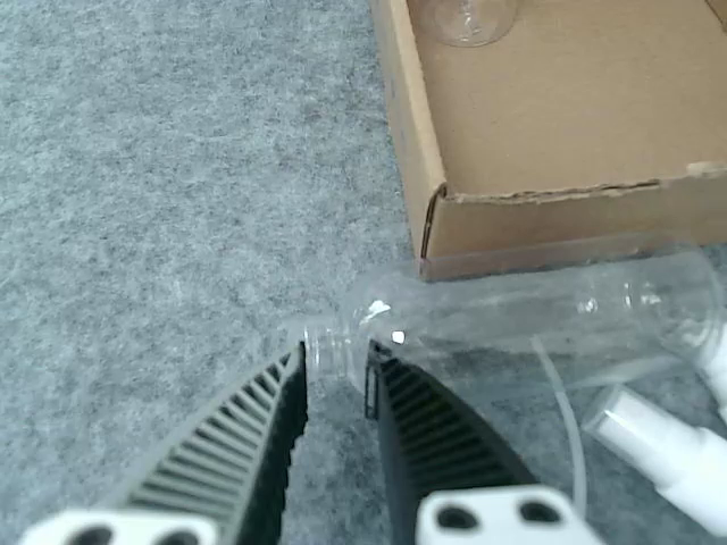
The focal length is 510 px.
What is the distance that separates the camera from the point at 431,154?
131 mm

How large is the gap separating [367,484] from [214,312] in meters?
0.08

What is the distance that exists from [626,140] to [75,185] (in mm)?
221

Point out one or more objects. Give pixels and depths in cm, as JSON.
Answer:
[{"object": "uncapped bottle", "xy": [545, 312], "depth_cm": 14.6}]

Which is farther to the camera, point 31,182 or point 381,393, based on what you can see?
point 31,182

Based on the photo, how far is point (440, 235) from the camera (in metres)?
0.15

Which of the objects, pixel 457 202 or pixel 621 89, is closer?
pixel 457 202

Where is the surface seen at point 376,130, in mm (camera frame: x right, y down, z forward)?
(7, -62, 212)

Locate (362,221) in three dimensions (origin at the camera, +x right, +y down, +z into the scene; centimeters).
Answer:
(0.1, -2.2, 19.6)

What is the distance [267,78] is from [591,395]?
0.18 meters

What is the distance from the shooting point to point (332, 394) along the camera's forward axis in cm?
16.9

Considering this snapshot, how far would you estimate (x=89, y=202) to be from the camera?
0.670ft

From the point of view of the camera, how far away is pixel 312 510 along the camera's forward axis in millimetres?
158

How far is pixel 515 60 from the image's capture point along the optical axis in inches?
8.74

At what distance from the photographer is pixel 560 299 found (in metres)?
0.15

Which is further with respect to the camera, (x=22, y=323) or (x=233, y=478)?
(x=22, y=323)

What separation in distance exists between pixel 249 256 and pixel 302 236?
2.1cm

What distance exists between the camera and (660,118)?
8.17 inches
